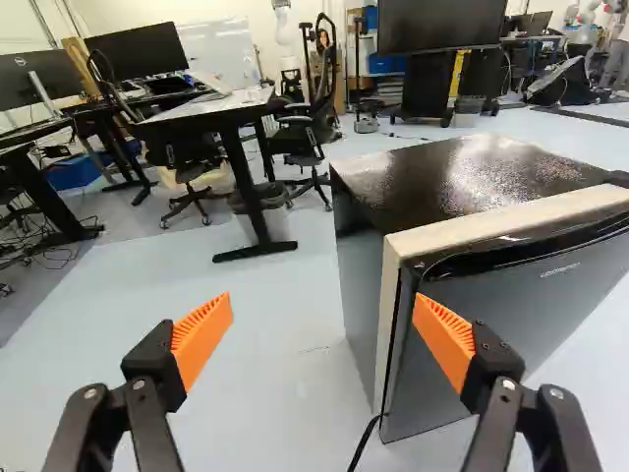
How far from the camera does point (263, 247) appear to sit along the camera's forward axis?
151.9 centimetres

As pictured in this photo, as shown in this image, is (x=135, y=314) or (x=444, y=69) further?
(x=444, y=69)

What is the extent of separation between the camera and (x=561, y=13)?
4.506 m

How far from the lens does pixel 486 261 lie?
0.972 feet

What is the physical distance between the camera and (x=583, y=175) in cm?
40.9

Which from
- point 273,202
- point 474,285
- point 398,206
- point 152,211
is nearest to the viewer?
point 474,285

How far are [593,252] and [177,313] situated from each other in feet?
5.062

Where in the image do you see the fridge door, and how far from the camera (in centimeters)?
[511, 325], 41.2 centimeters

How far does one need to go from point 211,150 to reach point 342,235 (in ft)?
5.176

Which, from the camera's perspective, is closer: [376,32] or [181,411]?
[181,411]

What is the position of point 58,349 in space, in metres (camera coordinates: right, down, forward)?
(-1.365, 0.530, 1.154)

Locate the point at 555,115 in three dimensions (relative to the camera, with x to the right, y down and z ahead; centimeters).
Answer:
(359.6, -203.2, 353.0)

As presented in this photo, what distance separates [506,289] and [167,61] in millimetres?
2295

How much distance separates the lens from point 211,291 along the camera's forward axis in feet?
4.434

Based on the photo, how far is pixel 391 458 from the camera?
0.716 m

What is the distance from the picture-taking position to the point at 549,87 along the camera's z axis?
3792mm

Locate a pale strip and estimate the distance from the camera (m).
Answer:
[511, 223], 0.325 m

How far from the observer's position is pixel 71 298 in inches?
57.07

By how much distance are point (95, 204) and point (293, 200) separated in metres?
2.416
